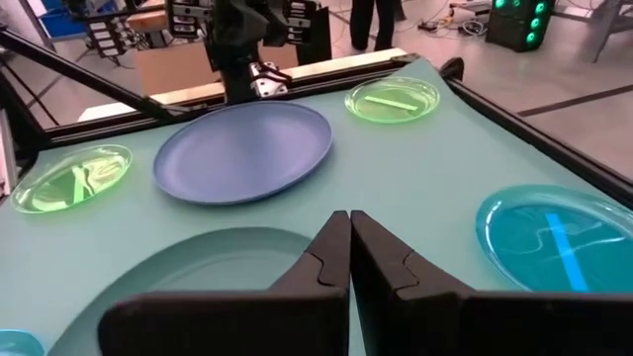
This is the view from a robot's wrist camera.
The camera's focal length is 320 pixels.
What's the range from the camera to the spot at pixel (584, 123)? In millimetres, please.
1946 millimetres
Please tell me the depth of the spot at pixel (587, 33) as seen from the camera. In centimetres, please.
305.0 centimetres
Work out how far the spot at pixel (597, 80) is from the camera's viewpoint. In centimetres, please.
233.4 centimetres
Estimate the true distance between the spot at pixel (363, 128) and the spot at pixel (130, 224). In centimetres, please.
34.4 centimetres
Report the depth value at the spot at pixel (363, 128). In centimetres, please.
49.6 centimetres
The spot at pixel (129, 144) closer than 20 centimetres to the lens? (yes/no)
No
